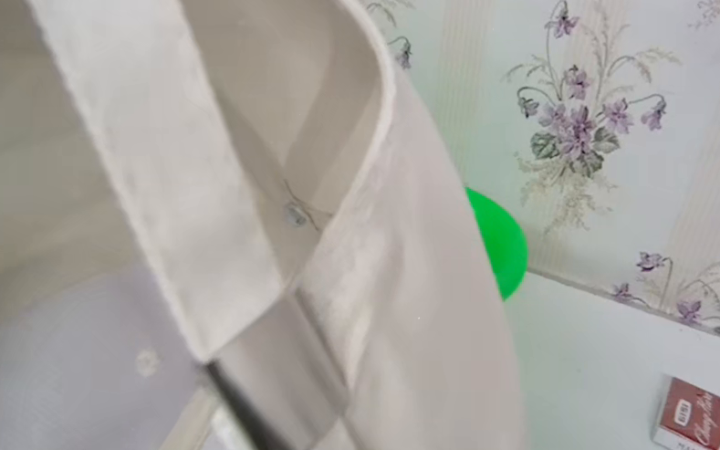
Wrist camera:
Camera distance of pixel x=572, y=367?
A: 0.446 m
B: 0.242 m

A

Camera distance of pixel x=509, y=60?
A: 0.499 m
B: 0.107 m
C: 0.231 m

A

Camera distance of pixel x=719, y=100?
A: 2.359 m
B: 1.344 m
C: 0.436 m
D: 0.766 m

C

Camera distance of pixel x=633, y=32?
A: 0.917 m
B: 0.217 m
C: 0.106 m
D: 0.446 m

D

Camera distance of pixel x=440, y=20?
A: 0.514 m
B: 0.765 m

A

Camera distance of pixel x=389, y=15?
A: 1.100 m
B: 0.534 m

B

depth from camera for pixel x=411, y=7
A: 0.141 m
B: 0.073 m
C: 0.522 m
D: 0.271 m

C

